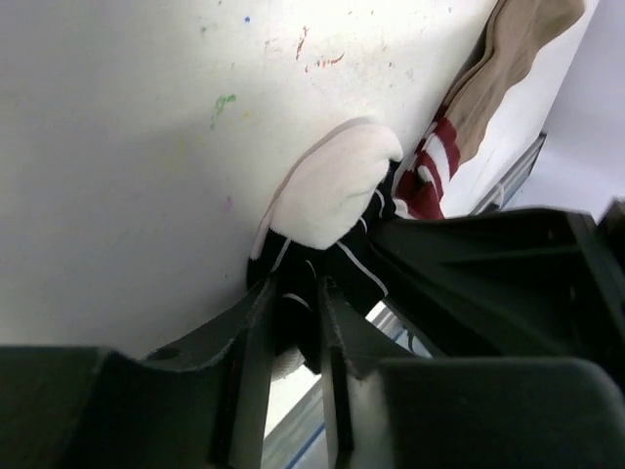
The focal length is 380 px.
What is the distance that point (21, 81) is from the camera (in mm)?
65

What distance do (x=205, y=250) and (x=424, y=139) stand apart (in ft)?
0.472

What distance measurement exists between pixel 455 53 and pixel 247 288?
156 mm

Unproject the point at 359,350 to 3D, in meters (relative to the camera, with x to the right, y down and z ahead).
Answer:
(0.010, 0.023, 0.077)

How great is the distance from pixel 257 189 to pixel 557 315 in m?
0.105

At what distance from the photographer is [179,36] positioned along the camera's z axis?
0.082 meters

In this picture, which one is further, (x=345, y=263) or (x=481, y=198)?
(x=481, y=198)

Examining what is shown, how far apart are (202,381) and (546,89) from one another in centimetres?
49.5

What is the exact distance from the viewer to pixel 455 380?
3.2 cm

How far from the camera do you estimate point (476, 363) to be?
3.3 centimetres

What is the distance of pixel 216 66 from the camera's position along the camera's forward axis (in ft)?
0.303

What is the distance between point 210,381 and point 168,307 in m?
0.059

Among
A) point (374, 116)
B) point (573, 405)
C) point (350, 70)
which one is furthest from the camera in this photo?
point (374, 116)

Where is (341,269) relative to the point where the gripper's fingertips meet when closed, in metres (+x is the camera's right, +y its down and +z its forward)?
(0.018, -0.005, 0.000)

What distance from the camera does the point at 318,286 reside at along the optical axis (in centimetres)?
13.4

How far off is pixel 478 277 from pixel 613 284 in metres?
0.039

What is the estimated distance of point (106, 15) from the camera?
0.228 ft

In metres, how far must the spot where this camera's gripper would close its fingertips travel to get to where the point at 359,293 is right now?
0.026

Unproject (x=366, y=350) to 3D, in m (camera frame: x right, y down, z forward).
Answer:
(0.011, 0.023, 0.077)

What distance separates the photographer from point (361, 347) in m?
0.079

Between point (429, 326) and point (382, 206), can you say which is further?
point (382, 206)

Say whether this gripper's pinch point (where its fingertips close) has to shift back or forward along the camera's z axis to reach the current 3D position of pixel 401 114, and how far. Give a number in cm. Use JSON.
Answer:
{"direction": "forward", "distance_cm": 2.9}

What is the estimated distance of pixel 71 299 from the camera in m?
0.091

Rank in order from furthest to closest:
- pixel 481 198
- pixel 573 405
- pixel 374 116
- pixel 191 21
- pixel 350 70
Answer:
pixel 481 198
pixel 374 116
pixel 350 70
pixel 191 21
pixel 573 405

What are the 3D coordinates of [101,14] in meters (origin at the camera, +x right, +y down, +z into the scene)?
(-0.038, -0.041, 0.069)

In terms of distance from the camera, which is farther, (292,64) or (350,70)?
(350,70)

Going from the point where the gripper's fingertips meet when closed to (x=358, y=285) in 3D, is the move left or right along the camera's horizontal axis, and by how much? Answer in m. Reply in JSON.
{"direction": "right", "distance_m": 0.025}
